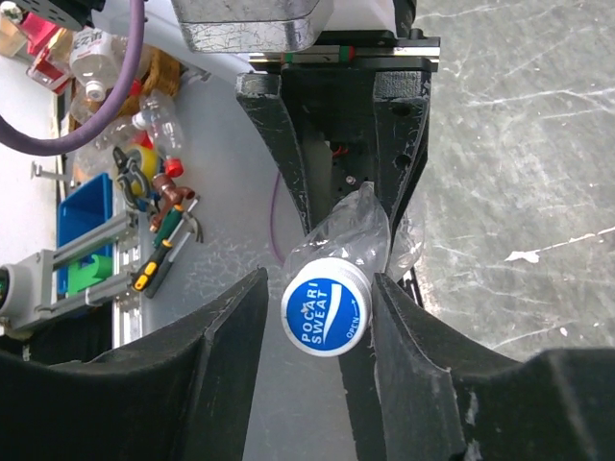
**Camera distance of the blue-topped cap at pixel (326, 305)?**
0.134 meters

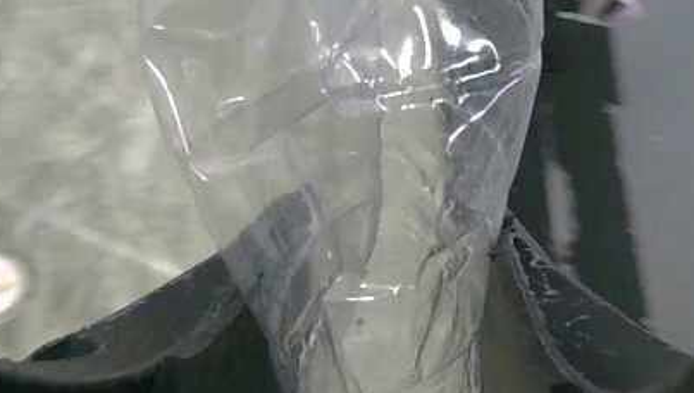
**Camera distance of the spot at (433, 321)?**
0.115 meters

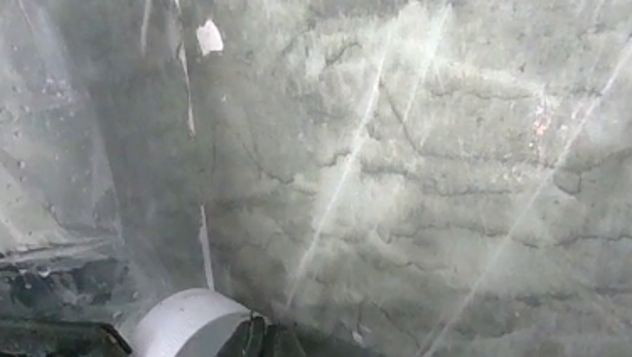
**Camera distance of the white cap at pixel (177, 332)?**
0.140 meters

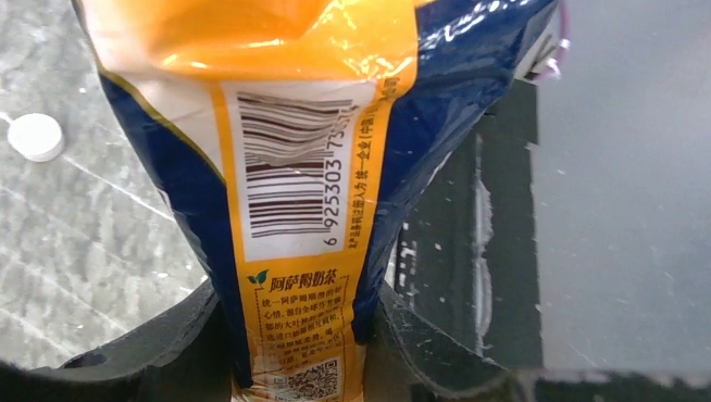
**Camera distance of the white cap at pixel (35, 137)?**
0.303 meters

